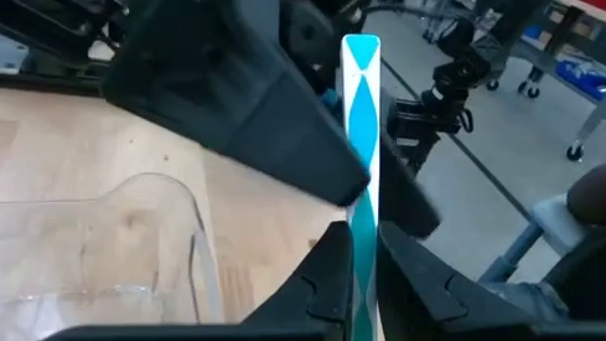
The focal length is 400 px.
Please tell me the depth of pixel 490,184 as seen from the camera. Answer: ~224.8 centimetres
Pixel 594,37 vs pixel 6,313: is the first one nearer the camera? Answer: no
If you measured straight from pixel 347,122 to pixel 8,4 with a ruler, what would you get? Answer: ~10.0 centimetres
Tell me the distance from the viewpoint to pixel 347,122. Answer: ~9.7 centimetres
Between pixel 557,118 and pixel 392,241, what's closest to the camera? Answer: pixel 392,241
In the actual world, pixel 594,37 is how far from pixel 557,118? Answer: ~83.2 centimetres
